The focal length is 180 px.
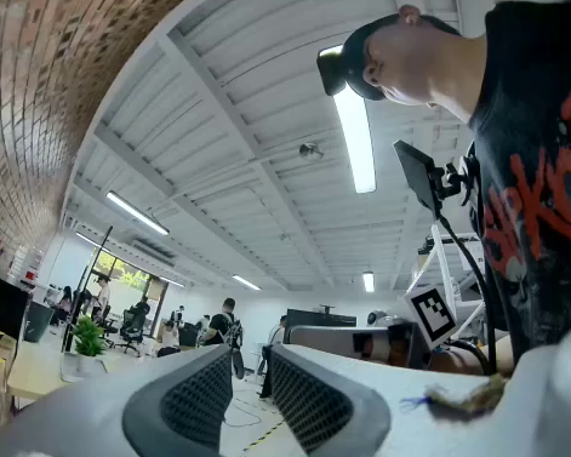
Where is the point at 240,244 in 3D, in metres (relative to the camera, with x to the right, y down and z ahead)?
(-0.958, 0.329, 3.817)

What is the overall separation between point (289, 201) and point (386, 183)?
126.3 cm

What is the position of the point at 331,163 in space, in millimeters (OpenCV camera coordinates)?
(525, -749, 2046)

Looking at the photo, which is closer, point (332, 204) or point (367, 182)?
point (367, 182)

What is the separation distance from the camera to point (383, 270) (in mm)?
4238

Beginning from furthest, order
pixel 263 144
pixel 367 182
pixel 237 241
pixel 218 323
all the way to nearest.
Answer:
pixel 237 241 > pixel 218 323 > pixel 263 144 > pixel 367 182

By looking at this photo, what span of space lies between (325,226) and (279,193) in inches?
46.81

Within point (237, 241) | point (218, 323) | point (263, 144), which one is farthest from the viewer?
point (237, 241)

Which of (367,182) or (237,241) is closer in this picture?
(367,182)

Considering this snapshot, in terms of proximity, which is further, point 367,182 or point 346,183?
point 346,183

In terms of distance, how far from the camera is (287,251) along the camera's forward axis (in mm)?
3907

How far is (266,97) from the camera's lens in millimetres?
1513

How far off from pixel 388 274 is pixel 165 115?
5.26m

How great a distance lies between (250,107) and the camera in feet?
5.22

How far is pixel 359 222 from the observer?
286.1 centimetres

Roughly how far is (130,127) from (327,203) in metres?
2.77

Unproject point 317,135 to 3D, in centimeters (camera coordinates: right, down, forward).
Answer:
(31.3, -91.6, 172.4)

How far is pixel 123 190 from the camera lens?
103.32 inches

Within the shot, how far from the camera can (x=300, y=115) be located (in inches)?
64.65

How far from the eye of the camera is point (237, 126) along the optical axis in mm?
1567

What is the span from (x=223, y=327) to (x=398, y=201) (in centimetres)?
314.8

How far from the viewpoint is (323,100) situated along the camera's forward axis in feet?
4.89

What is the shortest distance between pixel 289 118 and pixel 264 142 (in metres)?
0.38
